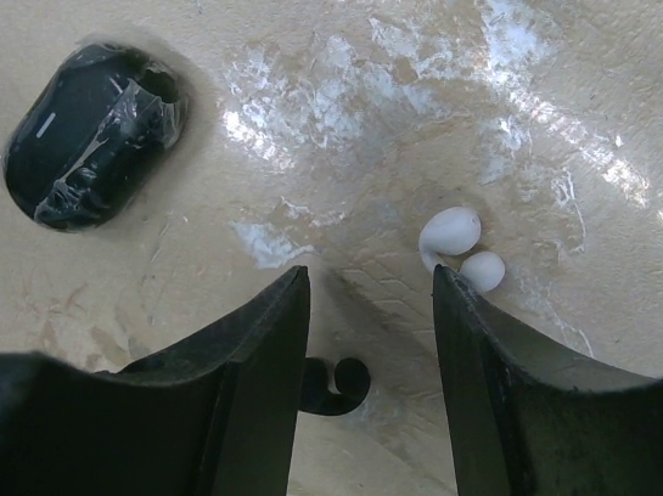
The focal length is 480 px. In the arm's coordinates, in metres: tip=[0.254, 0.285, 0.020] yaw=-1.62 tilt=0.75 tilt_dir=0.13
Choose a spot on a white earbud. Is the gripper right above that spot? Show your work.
White earbud: pixel (453, 232)
Spot straight below the gripper: (374, 269)
Error right in the image: about 0.025 m
Error up in the image: about 0.014 m
Image right, in the arm's axes = (cos(yaw), sin(yaw)) = (cos(-1.62), sin(-1.62)) = (-0.049, -0.999)
Image up, in the arm's axes = (-sin(yaw), cos(yaw)) = (0.999, -0.049)
Move = error right * image right + error up * image up = 0.025 * (-0.049, -0.999) + 0.014 * (0.999, -0.049) = (0.013, -0.026) m
Target = tip + move = (0.254, 0.285) + (0.013, -0.026) = (0.267, 0.259) m
Distance to move = sqrt(0.013^2 + (-0.026)^2) = 0.029 m
Lined up (within 0.02 m)? 0.029 >= 0.02, so no
